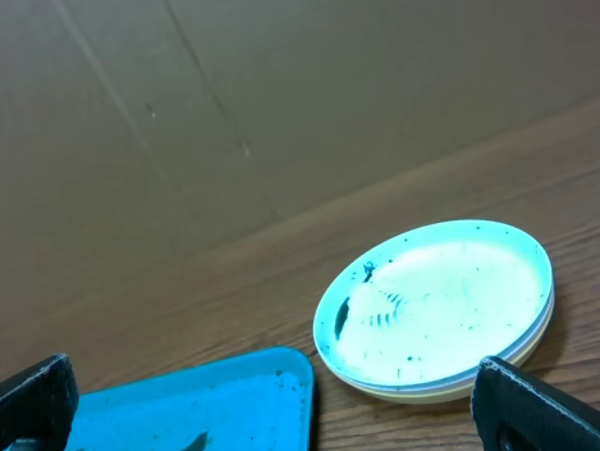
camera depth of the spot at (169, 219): 0.672 m
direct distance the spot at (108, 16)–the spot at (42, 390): 0.589 m
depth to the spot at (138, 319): 0.580 m
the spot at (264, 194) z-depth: 0.638 m
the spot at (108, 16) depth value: 0.533 m
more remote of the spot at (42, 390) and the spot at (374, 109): the spot at (374, 109)
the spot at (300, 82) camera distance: 0.559 m
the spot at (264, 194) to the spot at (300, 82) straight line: 0.173 m
